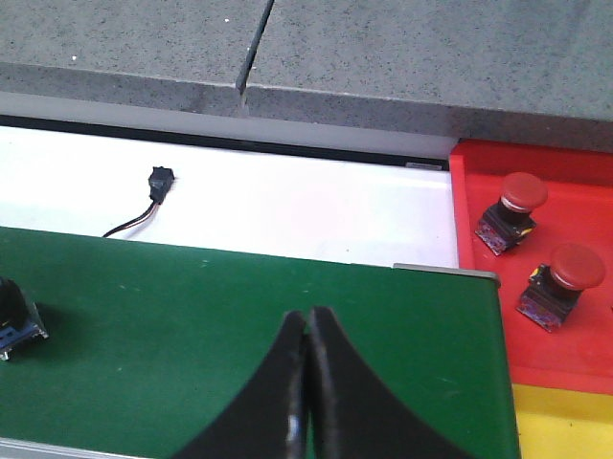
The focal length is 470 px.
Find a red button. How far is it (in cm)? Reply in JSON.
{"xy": [578, 268], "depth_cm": 34.7}
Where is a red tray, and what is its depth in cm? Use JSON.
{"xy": [571, 358], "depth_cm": 38.3}
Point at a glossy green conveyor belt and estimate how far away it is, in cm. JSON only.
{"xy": [163, 329], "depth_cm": 32.2}
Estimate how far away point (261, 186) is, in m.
0.49
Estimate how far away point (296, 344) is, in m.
0.09
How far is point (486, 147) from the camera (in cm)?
47.1
